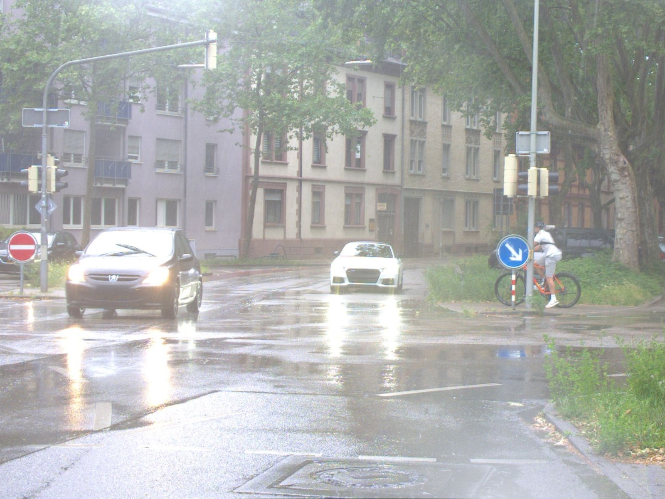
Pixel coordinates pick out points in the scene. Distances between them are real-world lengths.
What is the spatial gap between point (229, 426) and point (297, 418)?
2.42 ft

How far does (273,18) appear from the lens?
208ft

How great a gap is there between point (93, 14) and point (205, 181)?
19355 millimetres

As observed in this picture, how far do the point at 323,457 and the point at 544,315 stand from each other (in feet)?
60.2

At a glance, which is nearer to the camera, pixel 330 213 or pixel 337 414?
pixel 337 414

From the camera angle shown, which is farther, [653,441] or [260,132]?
[260,132]

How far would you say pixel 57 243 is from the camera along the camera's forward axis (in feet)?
107

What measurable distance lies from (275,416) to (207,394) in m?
1.39

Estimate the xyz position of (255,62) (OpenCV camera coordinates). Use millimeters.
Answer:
(-3504, -8410, 64693)

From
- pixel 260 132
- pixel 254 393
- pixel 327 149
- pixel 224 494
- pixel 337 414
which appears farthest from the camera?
pixel 327 149

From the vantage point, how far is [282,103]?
63687mm

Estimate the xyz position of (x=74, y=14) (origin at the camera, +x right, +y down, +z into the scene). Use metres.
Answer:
(-9.29, -8.41, 51.36)

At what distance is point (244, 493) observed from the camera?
804 centimetres

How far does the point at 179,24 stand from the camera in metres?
67.7

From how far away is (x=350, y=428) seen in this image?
10472 mm

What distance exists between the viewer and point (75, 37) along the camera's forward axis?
5233 centimetres

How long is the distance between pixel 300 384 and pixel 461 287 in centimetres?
2013

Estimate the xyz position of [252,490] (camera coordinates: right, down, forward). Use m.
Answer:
(-0.46, 1.36, 8.08)

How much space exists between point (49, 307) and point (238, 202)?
138ft

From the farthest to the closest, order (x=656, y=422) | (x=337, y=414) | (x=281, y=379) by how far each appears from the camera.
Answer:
(x=281, y=379) > (x=337, y=414) > (x=656, y=422)

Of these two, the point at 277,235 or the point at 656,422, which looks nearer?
the point at 656,422

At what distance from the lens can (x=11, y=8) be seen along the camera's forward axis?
58576 mm

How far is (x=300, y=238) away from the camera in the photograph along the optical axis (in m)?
76.2
